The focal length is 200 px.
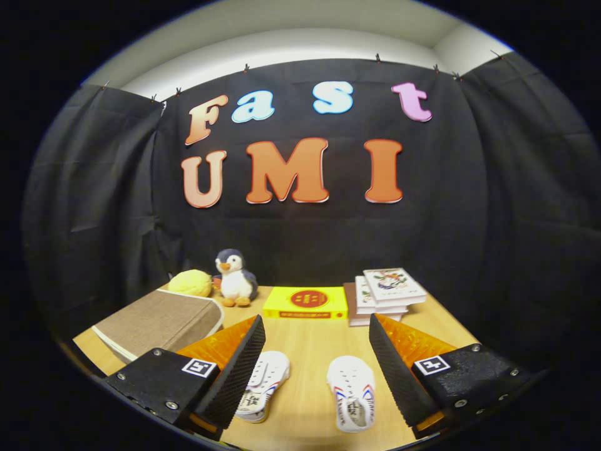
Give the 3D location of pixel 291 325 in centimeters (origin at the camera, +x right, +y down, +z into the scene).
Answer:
(-3.0, 31.6, 50.7)

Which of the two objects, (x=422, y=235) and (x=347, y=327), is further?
(x=422, y=235)

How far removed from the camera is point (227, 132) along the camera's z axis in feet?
2.954

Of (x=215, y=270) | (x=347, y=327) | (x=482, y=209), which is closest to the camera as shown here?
(x=347, y=327)

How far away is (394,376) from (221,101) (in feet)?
4.323

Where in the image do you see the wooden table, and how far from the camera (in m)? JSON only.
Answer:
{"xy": [310, 351], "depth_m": 0.390}

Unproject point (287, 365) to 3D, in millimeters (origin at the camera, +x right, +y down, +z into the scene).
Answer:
(-33, 308, 308)

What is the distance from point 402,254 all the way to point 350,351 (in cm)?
57.4

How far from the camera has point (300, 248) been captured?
88.5cm

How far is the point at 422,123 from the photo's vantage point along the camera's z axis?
709 millimetres

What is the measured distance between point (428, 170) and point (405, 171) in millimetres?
113

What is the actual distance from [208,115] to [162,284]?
1161 millimetres

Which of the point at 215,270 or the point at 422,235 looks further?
the point at 215,270

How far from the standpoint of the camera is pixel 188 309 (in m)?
0.329

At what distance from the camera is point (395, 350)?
79mm

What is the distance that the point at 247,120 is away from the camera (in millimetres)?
870

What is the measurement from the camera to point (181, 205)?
101.0 cm

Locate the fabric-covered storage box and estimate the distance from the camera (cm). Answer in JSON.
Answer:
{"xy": [159, 322], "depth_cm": 26.9}

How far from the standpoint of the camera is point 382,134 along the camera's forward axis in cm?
75.9
